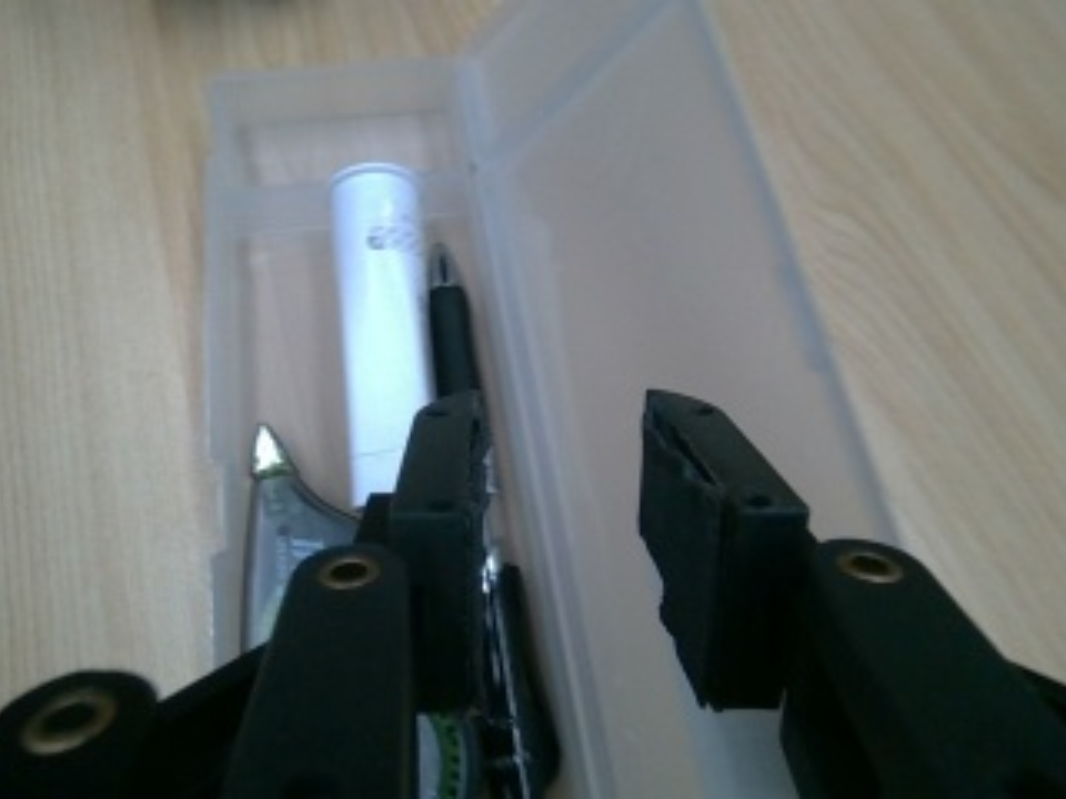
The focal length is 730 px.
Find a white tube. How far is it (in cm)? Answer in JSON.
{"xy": [378, 238], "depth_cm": 19.4}
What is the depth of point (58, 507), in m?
0.174
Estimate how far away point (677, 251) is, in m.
0.213
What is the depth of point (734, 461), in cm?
8.1
